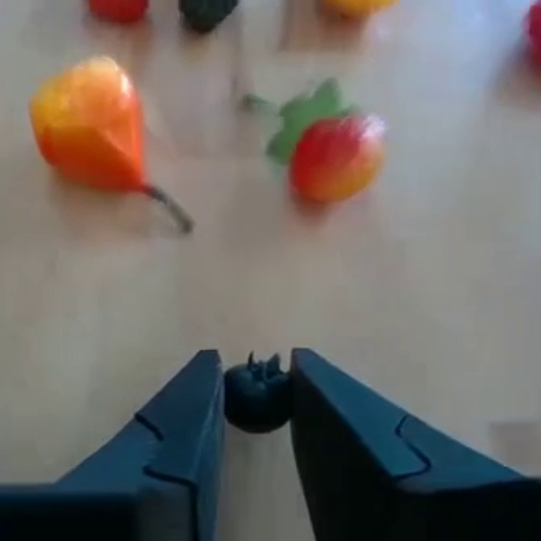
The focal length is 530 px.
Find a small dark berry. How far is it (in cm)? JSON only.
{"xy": [256, 397], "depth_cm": 10.4}
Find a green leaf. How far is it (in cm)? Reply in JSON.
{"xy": [303, 119], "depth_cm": 14.0}
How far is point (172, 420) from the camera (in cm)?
7.4
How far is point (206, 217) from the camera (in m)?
0.14
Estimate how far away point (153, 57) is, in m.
0.17
